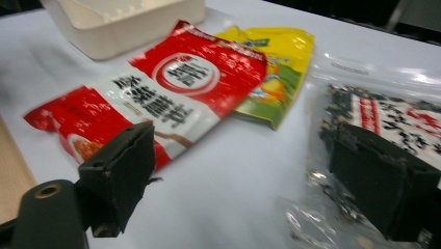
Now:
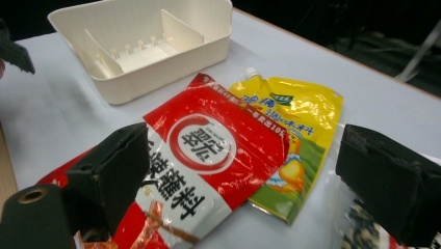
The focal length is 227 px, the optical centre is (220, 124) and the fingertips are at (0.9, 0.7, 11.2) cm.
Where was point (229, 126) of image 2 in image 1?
[210, 58]
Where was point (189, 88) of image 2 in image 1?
[170, 35]
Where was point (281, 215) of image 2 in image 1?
[266, 117]
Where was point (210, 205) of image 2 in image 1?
[199, 115]
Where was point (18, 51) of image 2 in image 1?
out of view
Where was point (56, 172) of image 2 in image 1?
[46, 105]
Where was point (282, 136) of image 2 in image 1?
[261, 60]
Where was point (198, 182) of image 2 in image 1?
[186, 101]
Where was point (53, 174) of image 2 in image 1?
[43, 106]
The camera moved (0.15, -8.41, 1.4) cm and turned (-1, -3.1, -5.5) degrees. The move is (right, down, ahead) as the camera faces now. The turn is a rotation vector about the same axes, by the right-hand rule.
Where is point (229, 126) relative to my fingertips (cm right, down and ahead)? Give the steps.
In image 1: (210, 58)
Lens distortion: small
With the camera's turn undone = (210, 58) rotated by (1, 3.1, 5.5) degrees = (229, 54)
Shift in y = 54 - 126 = -72 px
Pixels from centre = 54 - 124 = -70 px
Depth = (focal length * move down - pixels from centre * move ahead) / shift = (227 * (-8.41) - (-70) * 1.4) / (-72) = (-1909.07 - (-98)) / (-72) = -1811.07 / (-72) = 25.2 cm
Right of the camera = (x - centre x) * depth / focal length = (229 - 220) * 25.2 / 227 = 1.0 cm
Down from the camera = (y - centre y) * depth / focal length = (126 - 124) * 25.2 / 227 = 0.2 cm
From the fingertips = (right, down, depth) - fingertips = (1.0, 0.2, 25.2) - (0.9, 0.7, 11.2) = (0.1, -0.5, 14.0) cm
Between the fingers? no
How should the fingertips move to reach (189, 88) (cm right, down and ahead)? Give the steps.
In image 1: (170, 35)
Lens distortion: small
With the camera's turn undone = (170, 35) rotated by (1, 3.1, 5.5) degrees = (191, 27)
Shift in y = 27 - 88 = -61 px
Pixels from centre = 27 - 124 = -97 px
Depth = (focal length * move down - pixels from centre * move ahead) / shift = (227 * (-8.41) - (-97) * 1.4) / (-61) = (-1909.07 - (-135.8)) / (-61) = -1773.27 / (-61) = 29.1 cm
Right of the camera = (x - centre x) * depth / focal length = (189 - 220) * 29.1 / 227 = -4.0 cm
Down from the camera = (y - centre y) * depth / focal length = (88 - 124) * 29.1 / 227 = -4.6 cm
From the fingertips = (right, down, depth) - fingertips = (-4.0, -4.6, 29.1) - (0.9, 0.7, 11.2) = (-4.9, -5.3, 17.9) cm
Between the fingers? no
